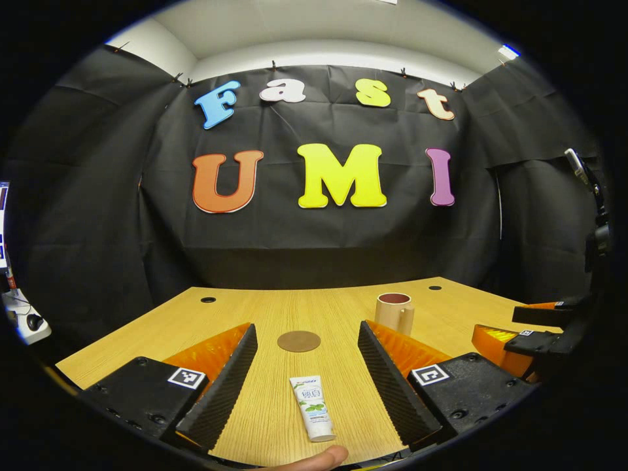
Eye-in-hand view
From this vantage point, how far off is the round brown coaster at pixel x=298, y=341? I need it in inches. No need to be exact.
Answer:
15
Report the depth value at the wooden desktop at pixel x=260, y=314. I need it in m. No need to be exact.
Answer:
0.50
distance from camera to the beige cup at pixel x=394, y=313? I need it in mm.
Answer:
345
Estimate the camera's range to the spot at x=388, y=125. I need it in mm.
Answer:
748
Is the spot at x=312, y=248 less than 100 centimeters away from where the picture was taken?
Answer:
Yes
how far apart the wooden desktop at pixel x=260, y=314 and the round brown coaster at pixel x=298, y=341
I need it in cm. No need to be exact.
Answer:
17
